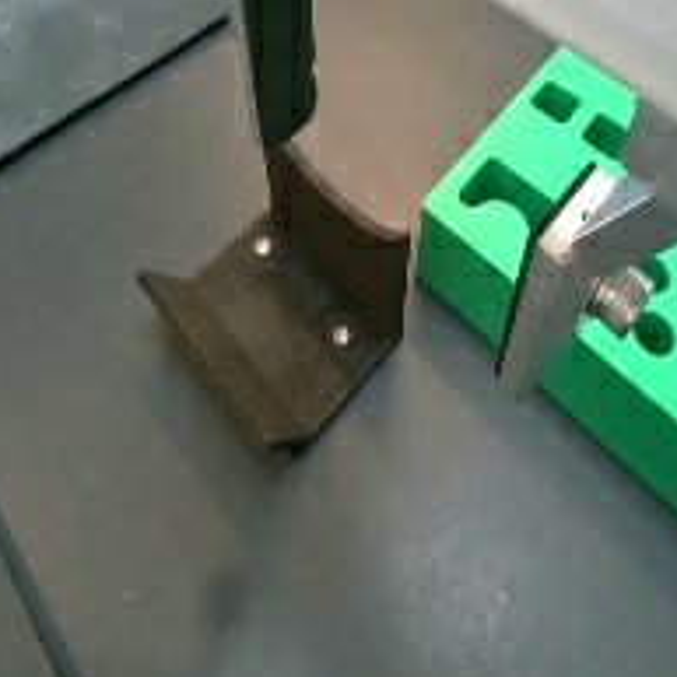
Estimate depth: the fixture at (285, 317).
34.6 cm

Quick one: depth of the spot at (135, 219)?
39.6 cm

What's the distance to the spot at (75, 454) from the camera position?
31.9 cm

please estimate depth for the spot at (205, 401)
33.0 cm

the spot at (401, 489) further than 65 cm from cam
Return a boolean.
false

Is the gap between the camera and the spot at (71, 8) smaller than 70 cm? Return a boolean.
true

